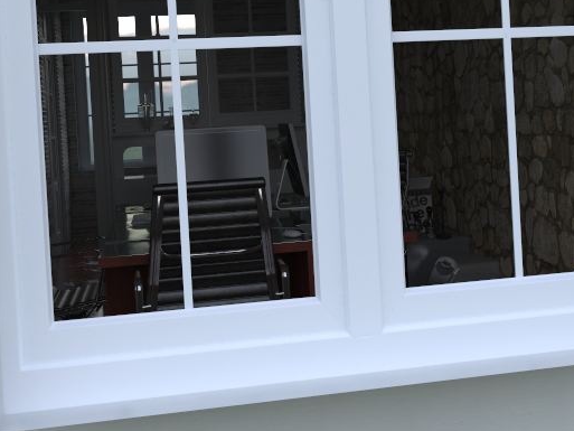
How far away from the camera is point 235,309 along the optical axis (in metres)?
2.13

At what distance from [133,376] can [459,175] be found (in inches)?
173

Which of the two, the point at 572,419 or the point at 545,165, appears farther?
the point at 545,165

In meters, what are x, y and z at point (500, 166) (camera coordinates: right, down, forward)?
(1.18, -0.27, 5.42)

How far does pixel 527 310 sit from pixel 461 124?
3982mm

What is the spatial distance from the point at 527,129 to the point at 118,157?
3.78 m

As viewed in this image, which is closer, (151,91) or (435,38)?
(435,38)

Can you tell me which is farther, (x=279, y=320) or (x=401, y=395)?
(x=401, y=395)

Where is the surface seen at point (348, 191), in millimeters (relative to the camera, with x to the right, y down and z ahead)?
(131, -50, 2116)

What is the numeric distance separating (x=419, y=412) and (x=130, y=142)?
5.76 meters

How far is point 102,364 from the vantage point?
208 centimetres

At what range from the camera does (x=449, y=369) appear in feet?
6.97

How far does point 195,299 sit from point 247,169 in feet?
2.48

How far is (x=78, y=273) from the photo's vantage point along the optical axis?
29.3 ft

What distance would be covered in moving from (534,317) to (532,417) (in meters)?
0.30

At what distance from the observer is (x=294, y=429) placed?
2.28 meters

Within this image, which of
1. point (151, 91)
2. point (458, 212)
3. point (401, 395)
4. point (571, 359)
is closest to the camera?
point (571, 359)

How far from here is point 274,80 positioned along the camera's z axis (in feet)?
26.4

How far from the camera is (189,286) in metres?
2.13

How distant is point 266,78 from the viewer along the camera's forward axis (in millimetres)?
8047

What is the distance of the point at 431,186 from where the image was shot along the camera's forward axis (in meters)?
6.45

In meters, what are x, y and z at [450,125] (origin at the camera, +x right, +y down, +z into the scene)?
(1.05, -0.57, 6.29)

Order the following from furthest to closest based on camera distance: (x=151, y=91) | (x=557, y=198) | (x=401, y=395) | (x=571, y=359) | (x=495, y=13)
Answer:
(x=151, y=91), (x=495, y=13), (x=557, y=198), (x=401, y=395), (x=571, y=359)
